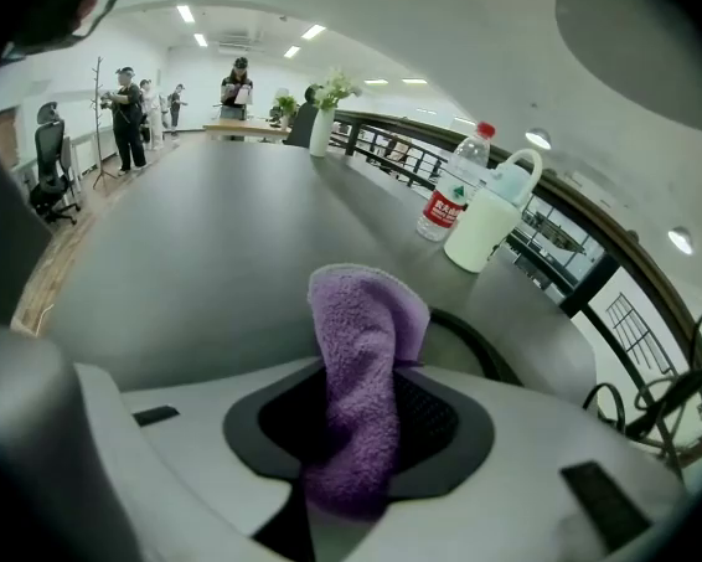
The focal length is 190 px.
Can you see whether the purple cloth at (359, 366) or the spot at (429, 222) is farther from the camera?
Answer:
the spot at (429, 222)
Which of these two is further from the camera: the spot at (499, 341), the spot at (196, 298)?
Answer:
the spot at (499, 341)
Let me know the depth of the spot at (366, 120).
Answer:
865 mm
